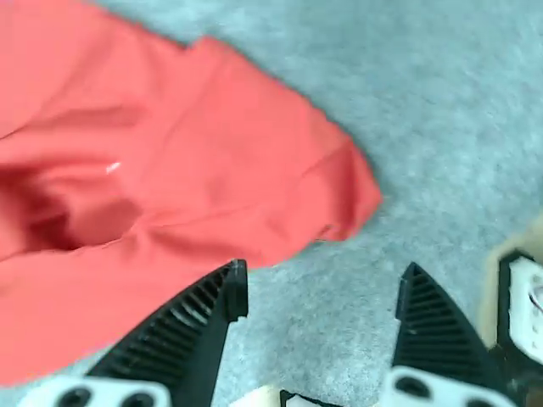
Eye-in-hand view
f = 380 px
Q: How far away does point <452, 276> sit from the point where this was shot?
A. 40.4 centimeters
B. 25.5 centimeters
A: B. 25.5 centimeters
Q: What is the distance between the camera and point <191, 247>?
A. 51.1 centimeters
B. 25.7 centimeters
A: B. 25.7 centimeters
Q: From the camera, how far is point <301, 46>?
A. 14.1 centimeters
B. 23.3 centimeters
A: B. 23.3 centimeters
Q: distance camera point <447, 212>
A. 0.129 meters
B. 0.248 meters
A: B. 0.248 meters
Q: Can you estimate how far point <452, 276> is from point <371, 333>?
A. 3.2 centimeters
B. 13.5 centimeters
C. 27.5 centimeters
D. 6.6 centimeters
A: D. 6.6 centimeters
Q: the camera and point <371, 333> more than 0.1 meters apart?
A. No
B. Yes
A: B. Yes
